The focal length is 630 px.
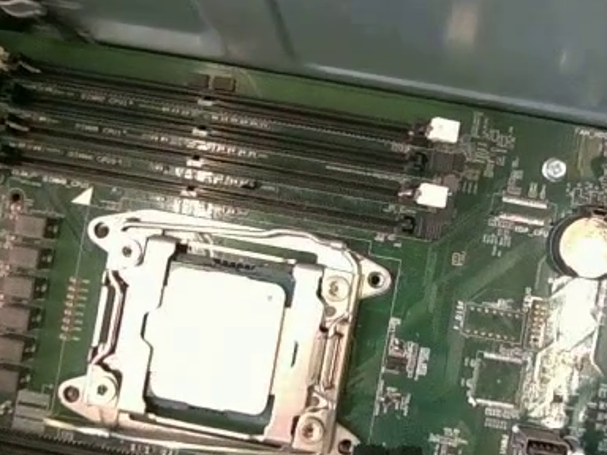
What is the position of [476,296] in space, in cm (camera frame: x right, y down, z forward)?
(5.7, 2.3, 20.4)

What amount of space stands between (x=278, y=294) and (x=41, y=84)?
108mm

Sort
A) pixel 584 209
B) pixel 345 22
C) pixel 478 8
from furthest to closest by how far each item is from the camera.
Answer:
pixel 584 209
pixel 345 22
pixel 478 8

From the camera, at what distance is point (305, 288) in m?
0.203

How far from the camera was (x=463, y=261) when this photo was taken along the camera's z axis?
0.205 m

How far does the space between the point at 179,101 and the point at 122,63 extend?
0.080 ft

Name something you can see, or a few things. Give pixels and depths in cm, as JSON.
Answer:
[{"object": "cover", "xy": [318, 368], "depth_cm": 20.2}]

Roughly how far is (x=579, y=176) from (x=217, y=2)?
0.127 metres

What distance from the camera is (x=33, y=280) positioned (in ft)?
0.696

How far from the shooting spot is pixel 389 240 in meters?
0.208

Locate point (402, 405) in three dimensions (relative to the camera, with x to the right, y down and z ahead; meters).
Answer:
(0.033, 0.059, 0.205)

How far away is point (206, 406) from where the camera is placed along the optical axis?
0.203 metres

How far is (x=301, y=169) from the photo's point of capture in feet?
0.688

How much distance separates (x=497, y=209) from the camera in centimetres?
20.5

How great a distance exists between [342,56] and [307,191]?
4.6 cm

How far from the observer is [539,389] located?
0.201 metres

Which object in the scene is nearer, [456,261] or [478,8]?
[478,8]

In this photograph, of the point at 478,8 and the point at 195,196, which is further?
the point at 195,196
